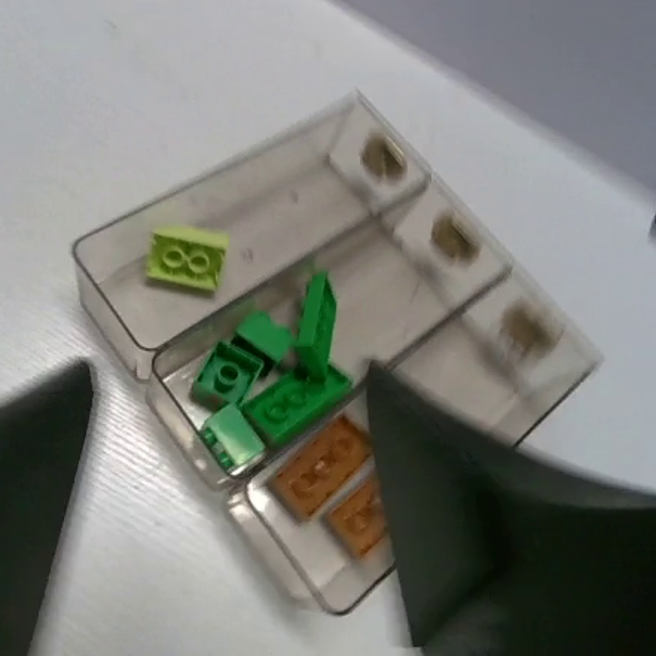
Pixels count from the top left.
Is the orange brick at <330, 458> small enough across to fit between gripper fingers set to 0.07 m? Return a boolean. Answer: True
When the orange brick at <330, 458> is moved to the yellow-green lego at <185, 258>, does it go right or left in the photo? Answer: Left
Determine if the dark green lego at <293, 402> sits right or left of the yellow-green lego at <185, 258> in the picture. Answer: Right
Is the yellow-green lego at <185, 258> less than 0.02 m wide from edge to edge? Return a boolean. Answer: False
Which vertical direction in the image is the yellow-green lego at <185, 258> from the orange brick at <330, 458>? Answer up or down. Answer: Up
